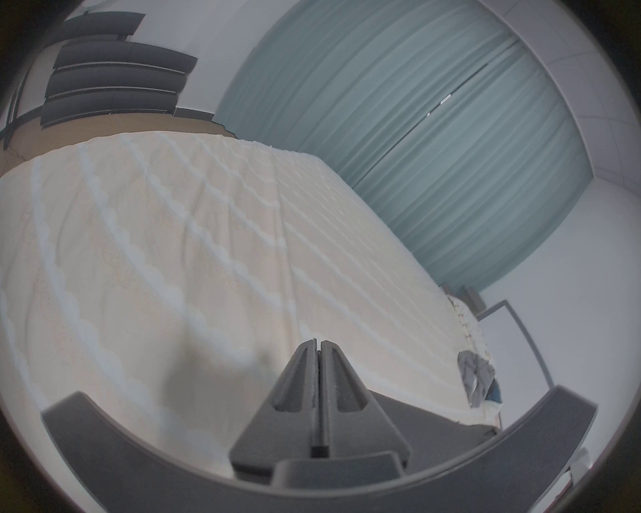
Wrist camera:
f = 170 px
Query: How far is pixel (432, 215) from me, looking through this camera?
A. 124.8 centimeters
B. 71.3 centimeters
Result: A
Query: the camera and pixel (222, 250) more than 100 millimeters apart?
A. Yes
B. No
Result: A
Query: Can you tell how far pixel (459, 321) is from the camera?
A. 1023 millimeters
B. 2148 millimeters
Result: A
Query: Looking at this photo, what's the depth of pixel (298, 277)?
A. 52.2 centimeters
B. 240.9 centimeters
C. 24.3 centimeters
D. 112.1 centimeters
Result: C
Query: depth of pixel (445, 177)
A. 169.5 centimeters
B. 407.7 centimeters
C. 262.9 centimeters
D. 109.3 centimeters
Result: D
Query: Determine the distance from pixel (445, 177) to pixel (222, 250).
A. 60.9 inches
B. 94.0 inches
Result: A
